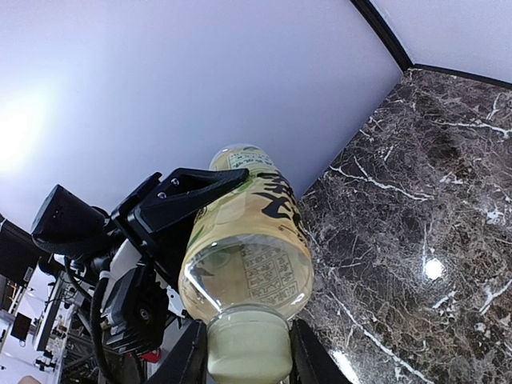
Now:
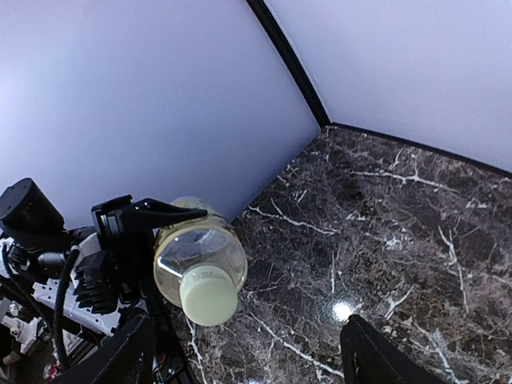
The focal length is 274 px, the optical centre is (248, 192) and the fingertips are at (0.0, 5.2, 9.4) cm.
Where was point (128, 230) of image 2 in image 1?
[156, 228]
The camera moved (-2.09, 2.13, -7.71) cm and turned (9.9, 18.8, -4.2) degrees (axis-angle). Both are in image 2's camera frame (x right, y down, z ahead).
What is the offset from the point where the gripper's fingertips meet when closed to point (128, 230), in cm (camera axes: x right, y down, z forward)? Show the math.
Same point in image 1: (156, 228)
Lens distortion: small
With the camera's turn undone = (156, 228) rotated by (-9.9, -18.8, 4.2) degrees = (26, 278)
Parallax in x = 26 - 128 = -102 px
Pixels from centre = 26 - 248 = -222 px
Depth = (focal length * move right - pixels from centre * move ahead) / parallax = (274 * (-2.09) - (-222) * (-7.71)) / (-102) = (-572.66 - 1711.62) / (-102) = -2284.28 / (-102) = 22.4 cm
Right of the camera ~ -10.6 cm
Down from the camera ~ 3.3 cm
Offset = (right, down, depth) - fingertips = (-10.6, 3.3, 22.4) - (0.0, 5.2, 9.4) = (-10.6, -1.9, 13.0) cm
Between the fingers? no
